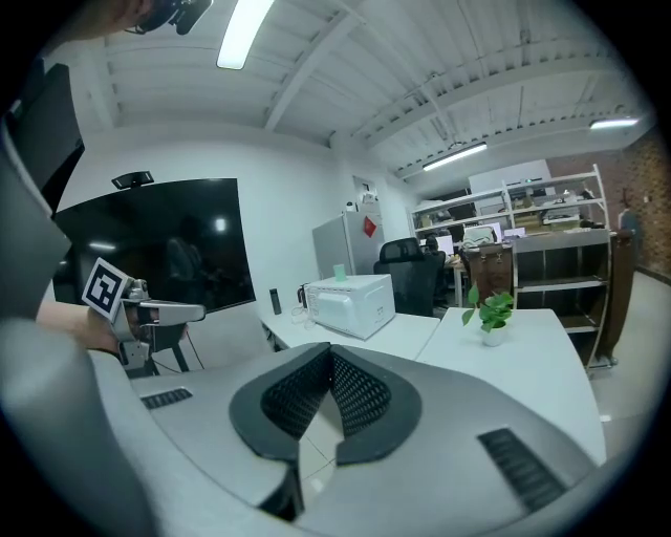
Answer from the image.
Is the spot at (377, 213) or the spot at (386, 323) the nearer one? spot at (386, 323)
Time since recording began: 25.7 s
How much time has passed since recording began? 25.7 seconds
Which sits in front relative to the camera, the spot at (447, 215) or the point @ (338, 272)? point @ (338, 272)
I'd like the distance from the camera to the spot at (424, 335). Give it in inches. Digits only. 24.7
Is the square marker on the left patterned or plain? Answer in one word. Patterned
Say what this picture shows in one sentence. It shows a wide-angle view past a gripper's jaws towards white tables with a white appliance and a potted plant, in a room with a large screen and shelves.
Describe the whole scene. A gripper's jaws are in the foreground of a white room with beams across the ceiling. White tables hold a white box-shaped appliance and a small potted plant, and a large dark screen is on the left. Behind them are an office chair, a grey fridge-like cabinet and cluttered shelves.
Is the distance from the camera to the spot at (264, 214) smaller than the distance from the camera to the spot at (336, 193)? yes
